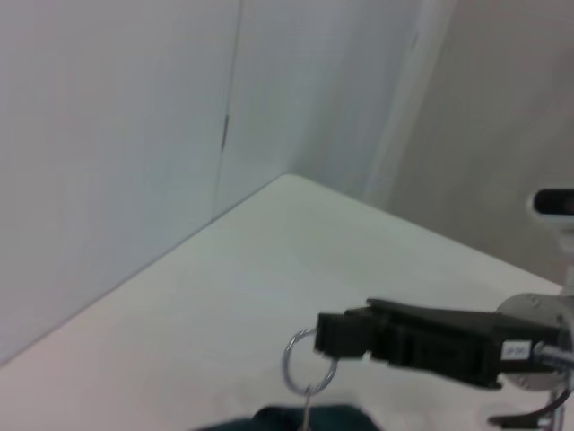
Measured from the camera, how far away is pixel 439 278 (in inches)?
27.49

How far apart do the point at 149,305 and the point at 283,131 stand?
330 millimetres

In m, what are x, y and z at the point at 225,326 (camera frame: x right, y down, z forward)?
(-0.056, 0.108, 0.548)

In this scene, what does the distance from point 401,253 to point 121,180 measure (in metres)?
0.396

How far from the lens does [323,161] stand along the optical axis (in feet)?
3.195

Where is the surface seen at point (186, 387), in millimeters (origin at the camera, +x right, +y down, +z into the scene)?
(-83, 147, 478)

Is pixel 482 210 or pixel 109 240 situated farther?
pixel 482 210

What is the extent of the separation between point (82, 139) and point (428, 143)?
1217mm

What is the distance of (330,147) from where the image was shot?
975 millimetres

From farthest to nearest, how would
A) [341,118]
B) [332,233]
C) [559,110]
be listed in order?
[559,110]
[341,118]
[332,233]

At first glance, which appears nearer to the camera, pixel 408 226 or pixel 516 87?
pixel 408 226

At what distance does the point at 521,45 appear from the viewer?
4.349 ft

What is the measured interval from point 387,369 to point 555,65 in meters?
1.086

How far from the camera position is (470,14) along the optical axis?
4.352 ft

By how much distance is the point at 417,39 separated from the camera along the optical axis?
1.164 metres

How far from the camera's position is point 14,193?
1.249 feet

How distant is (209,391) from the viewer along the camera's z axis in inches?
18.85

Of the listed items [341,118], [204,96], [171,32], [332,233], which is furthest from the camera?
[341,118]

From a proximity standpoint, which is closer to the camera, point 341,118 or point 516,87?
point 341,118

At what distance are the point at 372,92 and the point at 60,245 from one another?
74.8 centimetres

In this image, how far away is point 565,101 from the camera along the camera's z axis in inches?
53.20

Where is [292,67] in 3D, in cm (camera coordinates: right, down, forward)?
(1.5, -19.2, 69.9)

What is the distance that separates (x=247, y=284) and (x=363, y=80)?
52.0cm
